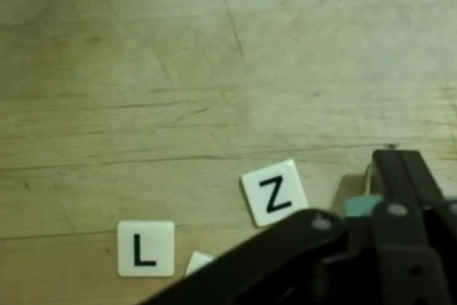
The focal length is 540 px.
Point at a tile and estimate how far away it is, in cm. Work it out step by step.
Position in the image: (145, 236)
Edges: (117, 248), (174, 248)
Size in the image = 174 − 117 = 57 px
Actual size ≈ 1.9 cm
Distance = focal length × actual size / size in the image = 540 × 1.9 / 57 = 18.0 cm
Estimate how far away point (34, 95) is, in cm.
17.9
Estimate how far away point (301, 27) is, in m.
0.181
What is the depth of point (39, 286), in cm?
18.7
